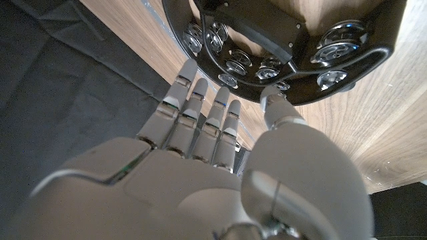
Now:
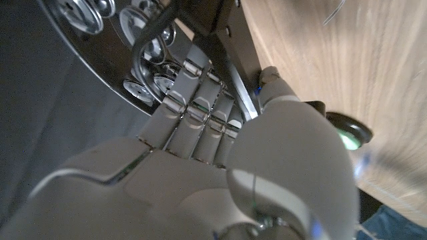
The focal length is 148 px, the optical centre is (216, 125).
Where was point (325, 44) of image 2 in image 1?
hidden
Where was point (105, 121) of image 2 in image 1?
[54, 160]
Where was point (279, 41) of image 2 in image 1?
hidden
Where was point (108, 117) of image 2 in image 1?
[58, 155]
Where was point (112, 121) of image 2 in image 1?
[63, 159]
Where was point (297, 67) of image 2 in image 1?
hidden
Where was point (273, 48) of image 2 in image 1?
hidden
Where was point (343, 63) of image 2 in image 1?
hidden
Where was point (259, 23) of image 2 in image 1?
hidden
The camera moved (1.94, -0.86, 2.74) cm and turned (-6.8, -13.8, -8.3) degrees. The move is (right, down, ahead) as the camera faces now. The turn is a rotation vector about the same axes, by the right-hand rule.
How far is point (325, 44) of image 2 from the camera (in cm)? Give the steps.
Match in image 1: hidden, so can't triangulate
Estimated depth: about 18.7 cm
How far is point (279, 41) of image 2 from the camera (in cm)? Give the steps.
Match in image 1: hidden, so can't triangulate
Estimated depth: about 23.5 cm
